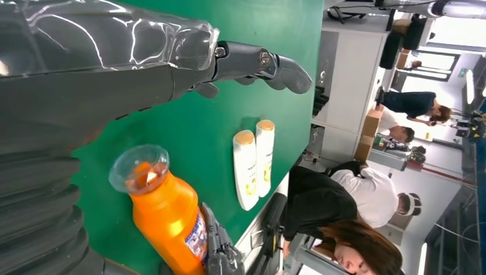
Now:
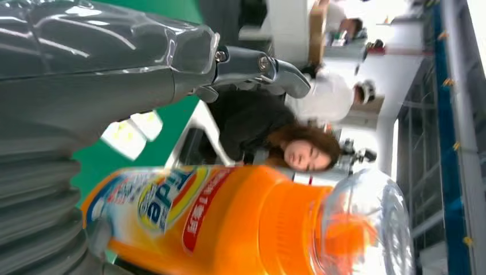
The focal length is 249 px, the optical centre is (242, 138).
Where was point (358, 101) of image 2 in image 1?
[401, 210]
